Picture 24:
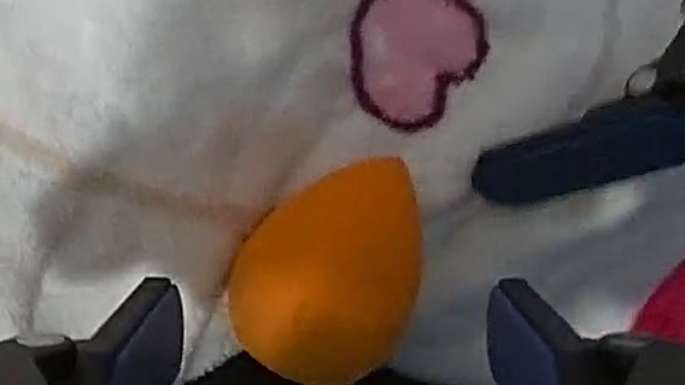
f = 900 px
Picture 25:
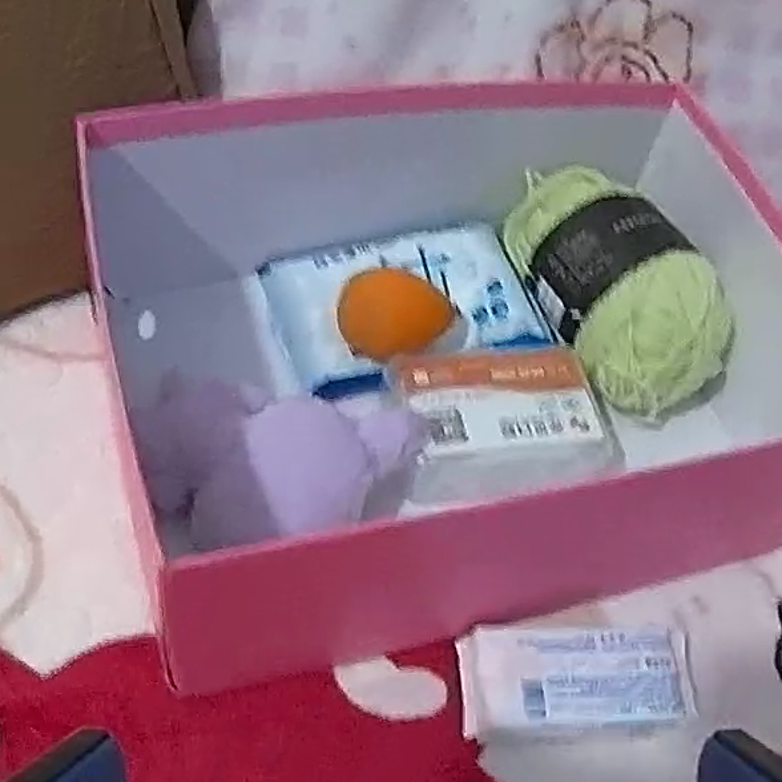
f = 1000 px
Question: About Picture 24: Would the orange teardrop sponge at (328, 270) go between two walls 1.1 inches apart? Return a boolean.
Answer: False

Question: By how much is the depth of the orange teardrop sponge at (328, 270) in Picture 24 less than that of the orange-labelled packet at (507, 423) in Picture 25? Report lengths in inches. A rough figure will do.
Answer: 9 inches.

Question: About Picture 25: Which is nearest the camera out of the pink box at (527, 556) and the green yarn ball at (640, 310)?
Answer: The pink box.

